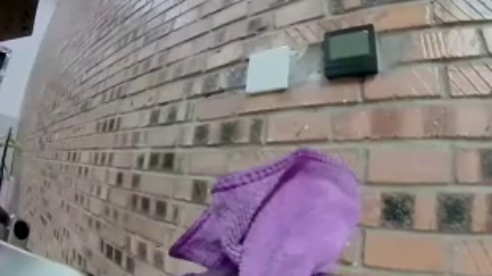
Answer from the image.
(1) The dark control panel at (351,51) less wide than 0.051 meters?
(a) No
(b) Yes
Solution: (a) No
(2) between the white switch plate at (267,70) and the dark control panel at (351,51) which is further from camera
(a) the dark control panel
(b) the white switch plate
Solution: (b) the white switch plate
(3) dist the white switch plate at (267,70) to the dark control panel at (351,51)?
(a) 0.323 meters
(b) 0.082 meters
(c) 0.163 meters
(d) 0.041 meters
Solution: (c) 0.163 meters
